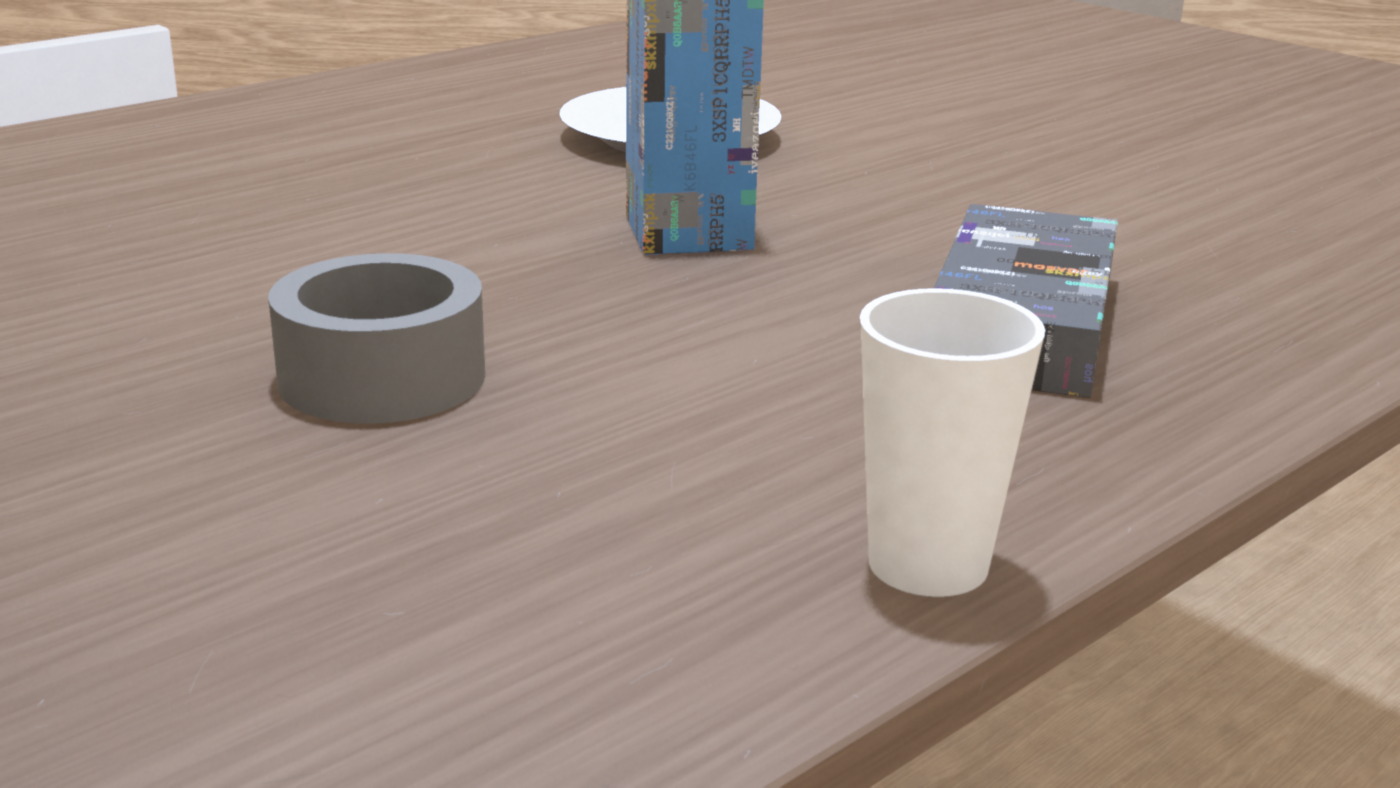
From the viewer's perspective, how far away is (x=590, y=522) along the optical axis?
26.33 inches

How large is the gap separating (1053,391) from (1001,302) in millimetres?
190

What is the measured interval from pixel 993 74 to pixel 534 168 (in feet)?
1.599

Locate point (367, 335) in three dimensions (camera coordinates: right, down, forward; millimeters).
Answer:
(-155, -27, 729)

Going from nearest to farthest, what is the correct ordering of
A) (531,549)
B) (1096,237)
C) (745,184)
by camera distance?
(531,549) < (1096,237) < (745,184)

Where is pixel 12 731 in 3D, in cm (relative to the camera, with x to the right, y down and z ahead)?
(-23.4, 11.5, 53.3)

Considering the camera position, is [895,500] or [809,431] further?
[809,431]

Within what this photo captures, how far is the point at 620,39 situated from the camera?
58.70 inches

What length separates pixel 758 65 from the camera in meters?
0.926

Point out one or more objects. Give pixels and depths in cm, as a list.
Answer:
- cup (942, 431): 58.3 cm
- box (1041, 281): 83.1 cm

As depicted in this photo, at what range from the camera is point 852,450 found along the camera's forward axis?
734 mm

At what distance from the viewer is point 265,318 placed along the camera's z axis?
0.862 metres

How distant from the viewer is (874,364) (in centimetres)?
58.9

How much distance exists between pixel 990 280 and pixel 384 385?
1.053 ft

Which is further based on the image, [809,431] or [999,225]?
[999,225]

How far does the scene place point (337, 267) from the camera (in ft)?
2.628

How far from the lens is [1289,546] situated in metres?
2.393

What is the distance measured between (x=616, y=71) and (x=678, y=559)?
818 millimetres
